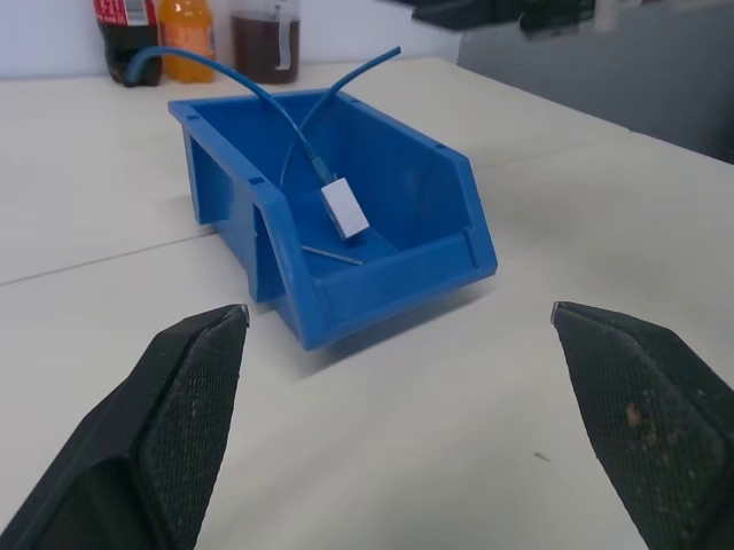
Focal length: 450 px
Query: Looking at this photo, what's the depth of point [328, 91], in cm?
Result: 30.0
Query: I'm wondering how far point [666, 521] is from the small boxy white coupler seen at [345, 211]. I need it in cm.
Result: 23.2
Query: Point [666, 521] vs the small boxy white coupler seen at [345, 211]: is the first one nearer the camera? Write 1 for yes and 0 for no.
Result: 1
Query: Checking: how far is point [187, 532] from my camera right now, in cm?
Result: 6.7
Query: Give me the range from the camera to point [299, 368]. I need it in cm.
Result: 21.3
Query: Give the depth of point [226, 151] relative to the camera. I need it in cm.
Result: 21.8
